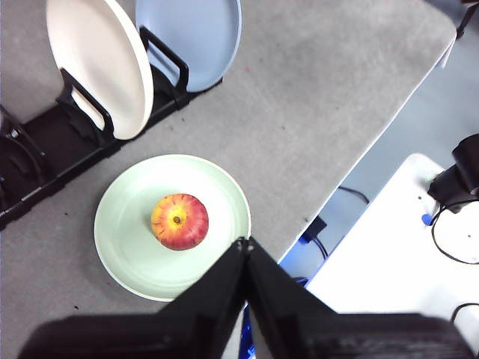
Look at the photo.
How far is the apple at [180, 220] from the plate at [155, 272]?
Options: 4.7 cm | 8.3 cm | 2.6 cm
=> 8.3 cm
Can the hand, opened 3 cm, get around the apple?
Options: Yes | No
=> No
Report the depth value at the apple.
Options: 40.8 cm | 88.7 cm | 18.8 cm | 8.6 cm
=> 40.8 cm
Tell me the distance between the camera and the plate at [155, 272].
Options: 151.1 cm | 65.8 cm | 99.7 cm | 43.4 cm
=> 43.4 cm
